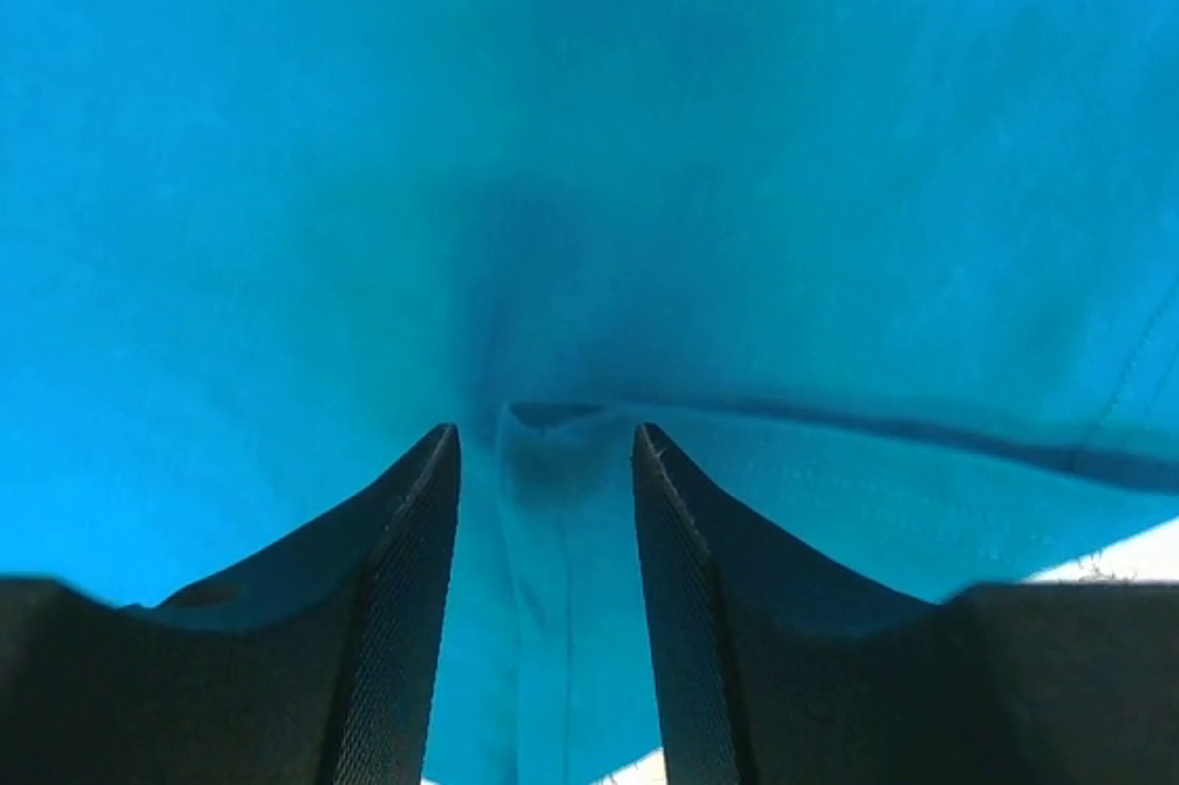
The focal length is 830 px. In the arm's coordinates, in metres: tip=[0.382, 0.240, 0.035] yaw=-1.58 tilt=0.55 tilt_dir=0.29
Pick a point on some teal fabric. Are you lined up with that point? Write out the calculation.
Teal fabric: pixel (794, 145)
Spot straight below the gripper: (561, 403)
Gap right in the picture ≈ 0.041 m
Gap up in the picture ≈ 0.051 m
Picture right, in the arm's axes = (cos(yaw), sin(yaw)) = (cos(-1.58), sin(-1.58)) = (-0.009, -1.000)
Picture up, in the arm's axes = (-sin(yaw), cos(yaw)) = (1.000, -0.009)
Move = gap right · picture right + gap up · picture up = 0.041 · (-0.009, -1.000) + 0.051 · (1.000, -0.009) = (0.051, -0.041) m
New position = tip + move = (0.382, 0.240) + (0.051, -0.041) = (0.433, 0.199) m
Distance to move = √(0.051² + (-0.041)²) = 0.065 m
Lined up (within 0.02 m)? 0.065 ≥ 0.02, so no
